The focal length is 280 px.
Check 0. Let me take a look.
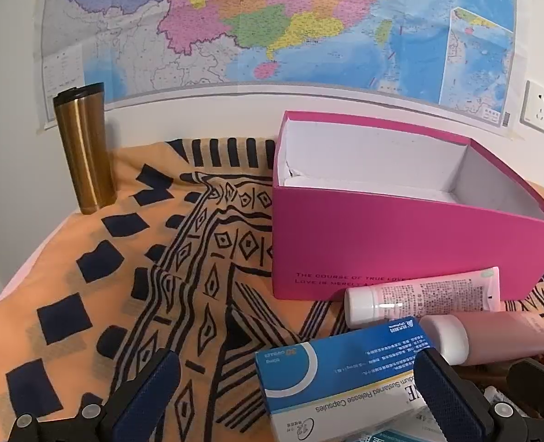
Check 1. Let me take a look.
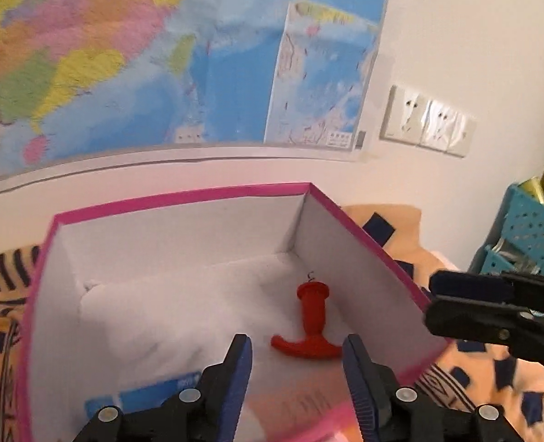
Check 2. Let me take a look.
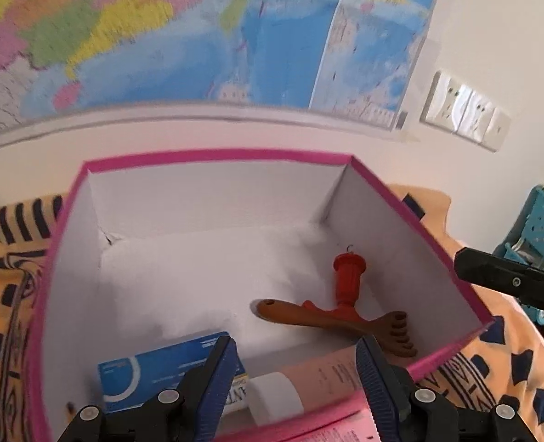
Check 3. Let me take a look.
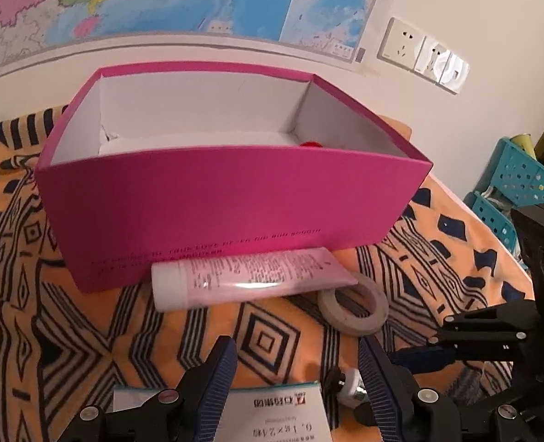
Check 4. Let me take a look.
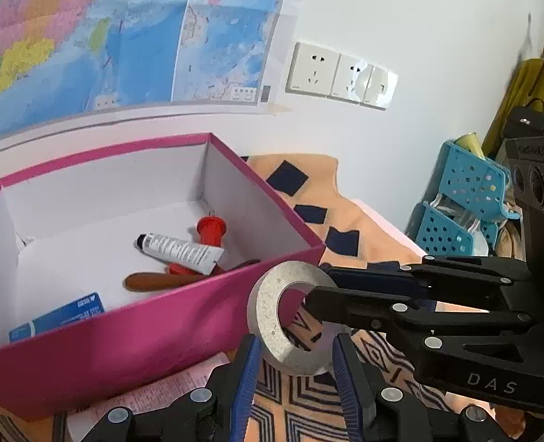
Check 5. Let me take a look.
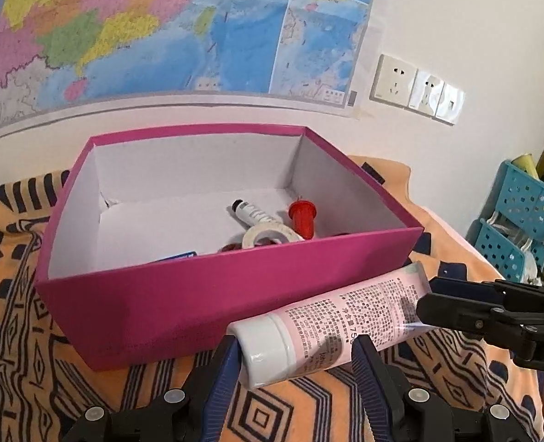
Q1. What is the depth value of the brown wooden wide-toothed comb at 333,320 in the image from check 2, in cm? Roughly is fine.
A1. about 24 cm

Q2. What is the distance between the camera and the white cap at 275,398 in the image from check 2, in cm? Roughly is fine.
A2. about 15 cm

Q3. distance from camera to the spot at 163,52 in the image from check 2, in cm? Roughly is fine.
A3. about 24 cm

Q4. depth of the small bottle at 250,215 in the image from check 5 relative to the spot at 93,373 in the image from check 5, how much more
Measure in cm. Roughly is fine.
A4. about 17 cm

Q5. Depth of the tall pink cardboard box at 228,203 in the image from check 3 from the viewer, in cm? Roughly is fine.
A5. about 17 cm

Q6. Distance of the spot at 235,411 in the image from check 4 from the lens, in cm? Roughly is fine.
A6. about 7 cm

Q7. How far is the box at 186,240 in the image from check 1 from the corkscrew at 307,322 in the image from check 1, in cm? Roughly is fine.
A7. about 16 cm

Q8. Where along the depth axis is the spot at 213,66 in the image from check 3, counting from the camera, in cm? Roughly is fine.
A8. about 32 cm

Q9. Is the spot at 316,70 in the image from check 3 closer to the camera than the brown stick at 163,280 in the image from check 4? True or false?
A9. false

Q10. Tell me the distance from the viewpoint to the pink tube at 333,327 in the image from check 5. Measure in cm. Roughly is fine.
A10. about 13 cm

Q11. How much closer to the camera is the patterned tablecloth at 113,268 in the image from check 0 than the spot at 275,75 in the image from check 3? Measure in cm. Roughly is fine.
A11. 9 cm

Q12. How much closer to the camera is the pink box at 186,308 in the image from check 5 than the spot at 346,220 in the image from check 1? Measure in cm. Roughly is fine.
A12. 12 cm

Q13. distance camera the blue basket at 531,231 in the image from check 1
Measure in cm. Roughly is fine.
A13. about 56 cm

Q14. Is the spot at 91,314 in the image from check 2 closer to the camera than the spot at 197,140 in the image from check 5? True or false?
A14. true

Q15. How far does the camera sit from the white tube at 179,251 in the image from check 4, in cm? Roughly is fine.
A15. about 29 cm

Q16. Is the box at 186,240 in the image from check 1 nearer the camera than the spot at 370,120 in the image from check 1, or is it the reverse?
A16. the box at 186,240 in the image from check 1

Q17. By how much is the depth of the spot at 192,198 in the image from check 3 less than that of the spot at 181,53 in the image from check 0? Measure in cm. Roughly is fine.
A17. 23 cm

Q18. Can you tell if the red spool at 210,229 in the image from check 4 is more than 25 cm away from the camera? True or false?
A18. true

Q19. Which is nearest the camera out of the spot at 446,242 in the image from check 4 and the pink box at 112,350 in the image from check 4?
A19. the pink box at 112,350 in the image from check 4

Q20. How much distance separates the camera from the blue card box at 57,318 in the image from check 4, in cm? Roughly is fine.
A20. about 19 cm

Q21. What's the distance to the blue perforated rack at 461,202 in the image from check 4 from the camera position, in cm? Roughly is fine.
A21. about 72 cm

